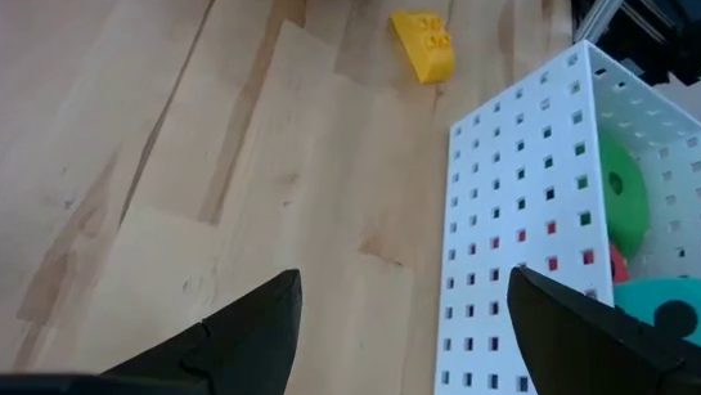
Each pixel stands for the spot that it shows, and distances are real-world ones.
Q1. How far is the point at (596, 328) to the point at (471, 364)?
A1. 0.186 m

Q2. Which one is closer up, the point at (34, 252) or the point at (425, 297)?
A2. The point at (34, 252)

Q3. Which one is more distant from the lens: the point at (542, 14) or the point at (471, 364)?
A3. The point at (542, 14)

